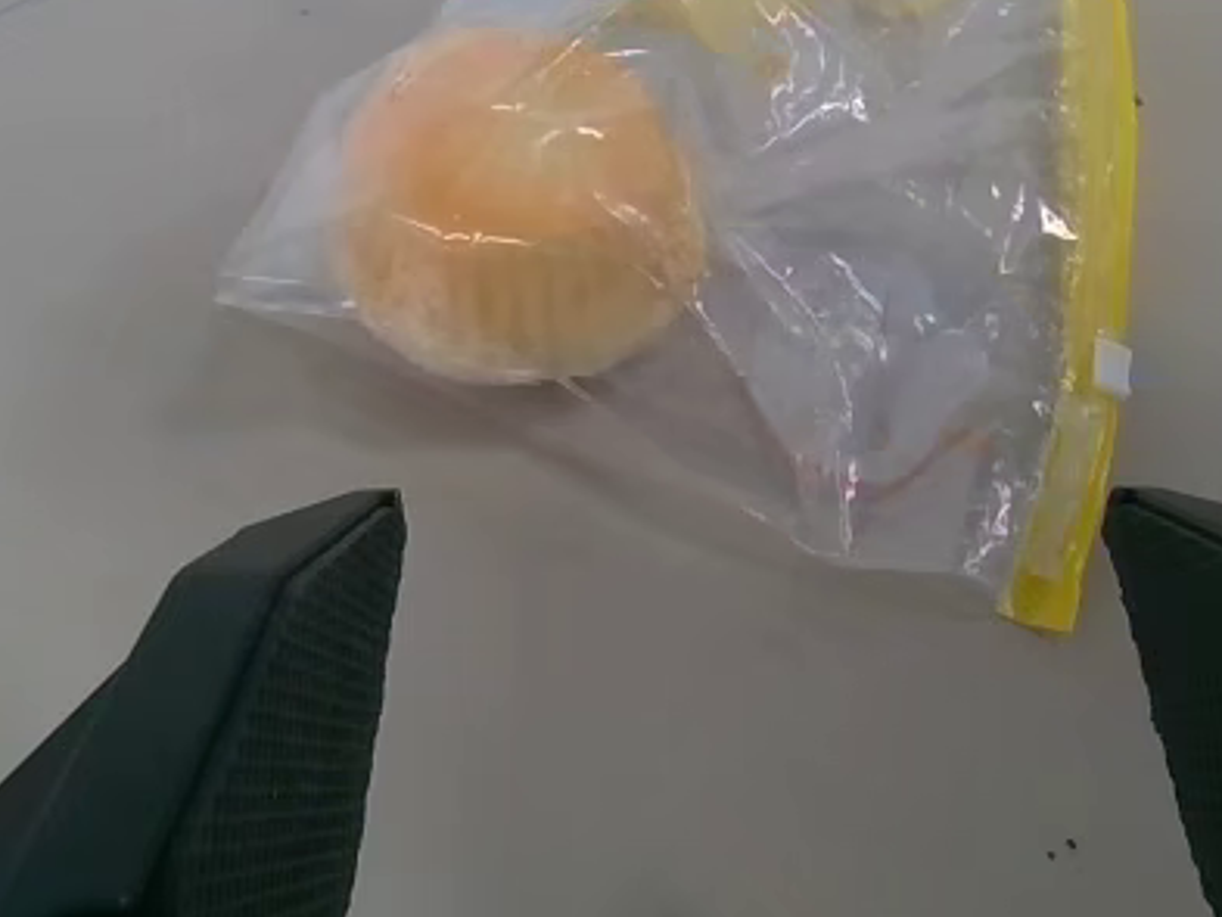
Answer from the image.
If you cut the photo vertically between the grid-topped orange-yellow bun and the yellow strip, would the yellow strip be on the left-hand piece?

no

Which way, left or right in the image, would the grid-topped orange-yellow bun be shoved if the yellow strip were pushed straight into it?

left

